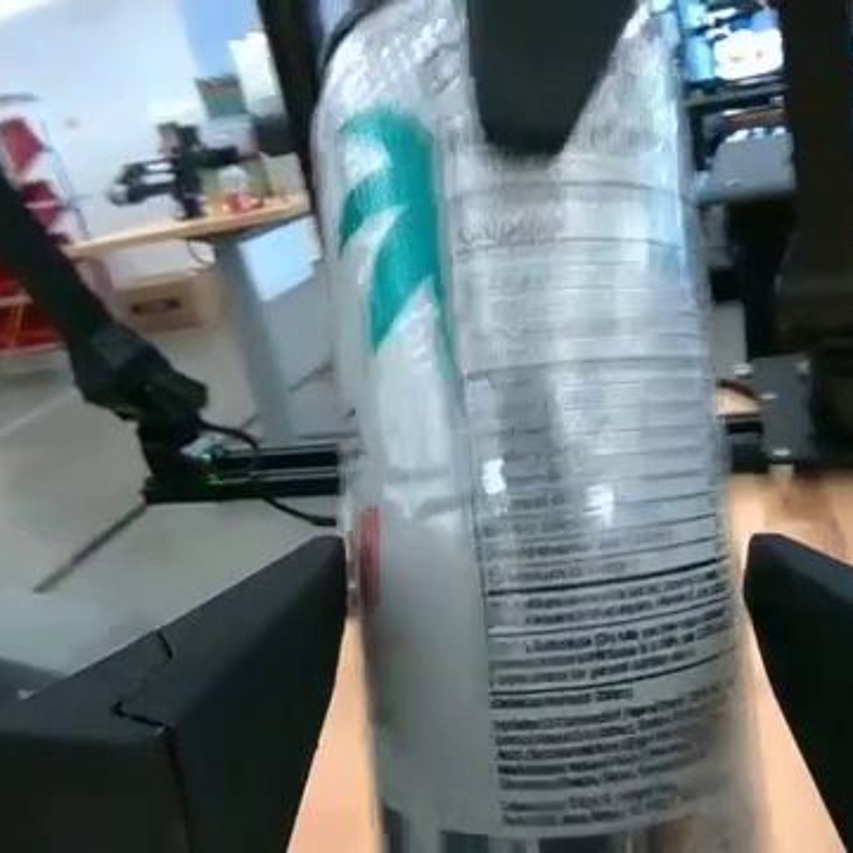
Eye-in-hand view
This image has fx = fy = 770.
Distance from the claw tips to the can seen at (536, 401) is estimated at 0.03 metres.
